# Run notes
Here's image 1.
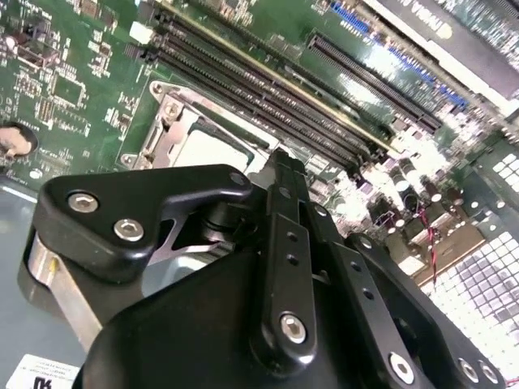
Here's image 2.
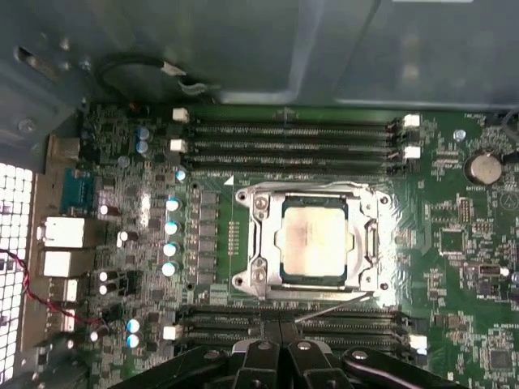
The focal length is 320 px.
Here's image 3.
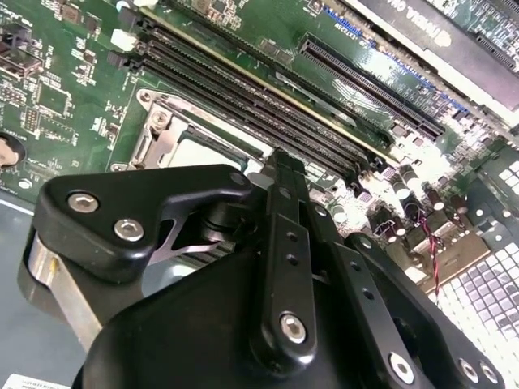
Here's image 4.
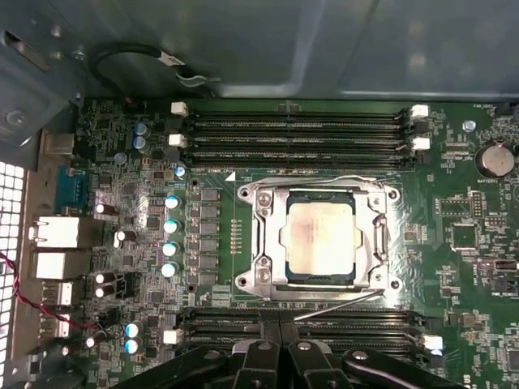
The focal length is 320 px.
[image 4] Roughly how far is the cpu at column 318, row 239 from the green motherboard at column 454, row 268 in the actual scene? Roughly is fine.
About 89 mm

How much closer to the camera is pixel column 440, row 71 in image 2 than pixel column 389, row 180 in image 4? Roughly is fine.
35 mm

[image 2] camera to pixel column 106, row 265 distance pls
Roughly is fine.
About 211 mm

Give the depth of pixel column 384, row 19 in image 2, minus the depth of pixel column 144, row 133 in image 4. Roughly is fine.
-72 mm

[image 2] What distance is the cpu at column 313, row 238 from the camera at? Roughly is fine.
About 203 mm

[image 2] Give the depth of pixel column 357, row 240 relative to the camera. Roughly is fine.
About 204 mm

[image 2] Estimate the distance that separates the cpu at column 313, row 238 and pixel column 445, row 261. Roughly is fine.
About 89 mm

